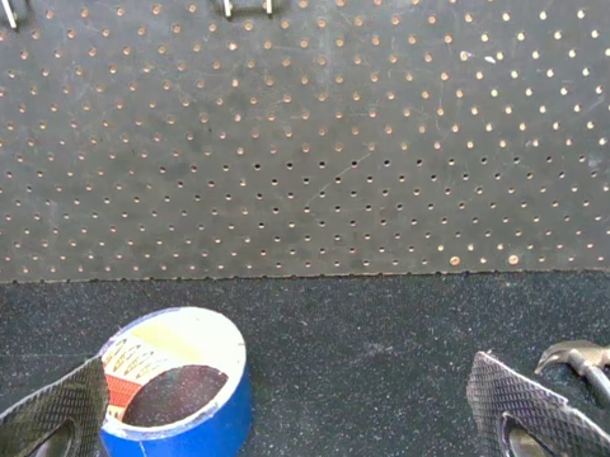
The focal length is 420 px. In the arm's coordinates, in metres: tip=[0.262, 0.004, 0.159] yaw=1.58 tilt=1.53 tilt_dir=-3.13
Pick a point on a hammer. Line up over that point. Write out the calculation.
Hammer: at (590, 363)
Spot straight below the gripper: below the image
Offset right in the image ~ 0.181 m
Offset up in the image ~ 0.113 m
Image right, in the arm's axes = (cos(yaw), sin(yaw)) = (cos(1.58), sin(1.58)) = (-0.009, 1.000)
Image up, in the arm's axes = (-sin(yaw), cos(yaw)) = (-1.000, -0.009)
Move = offset right * image right + offset up * image up = 0.181 * (-0.009, 1.000) + 0.113 * (-1.000, -0.009) = (-0.115, 0.180) m
Target = tip + move = (0.262, 0.004) + (-0.115, 0.180) = (0.147, 0.184) m
Distance to move = sqrt((-0.115)**2 + 0.180**2) = 0.214 m
Lined up before moving (within 0.02 m)? 0.214 >= 0.02, so no
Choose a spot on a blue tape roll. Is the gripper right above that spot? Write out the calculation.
Blue tape roll: at (176, 384)
Spot straight below the gripper: below the image
Offset right in the image ~ -0.083 m
Offset up in the image ~ 0.116 m
Image right, in the arm's axes = (cos(yaw), sin(yaw)) = (cos(1.58), sin(1.58)) = (-0.009, 1.000)
Image up, in the arm's axes = (-sin(yaw), cos(yaw)) = (-1.000, -0.009)
Move = offset right * image right + offset up * image up = -0.083 * (-0.009, 1.000) + 0.116 * (-1.000, -0.009) = (-0.115, -0.084) m
Target = tip + move = (0.262, 0.004) + (-0.115, -0.084) = (0.147, -0.080) m
Distance to move = sqrt((-0.115)**2 + (-0.084)**2) = 0.142 m
Lined up (within 0.02 m)? 0.142 >= 0.02, so no
